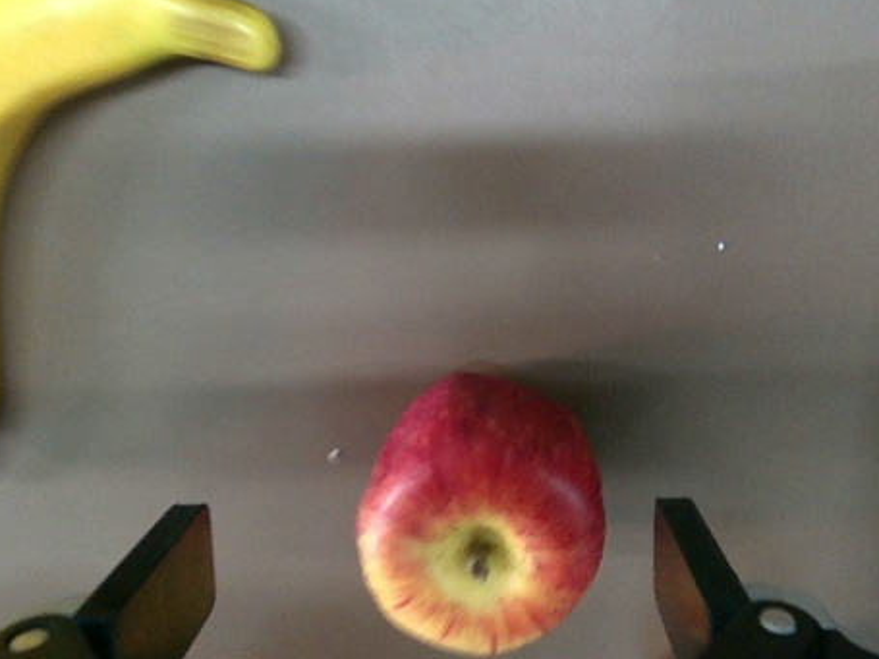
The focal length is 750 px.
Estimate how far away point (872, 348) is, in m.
0.236
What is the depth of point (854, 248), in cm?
22.9
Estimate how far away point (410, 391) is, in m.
0.243
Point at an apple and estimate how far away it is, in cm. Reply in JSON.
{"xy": [483, 518], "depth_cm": 19.0}
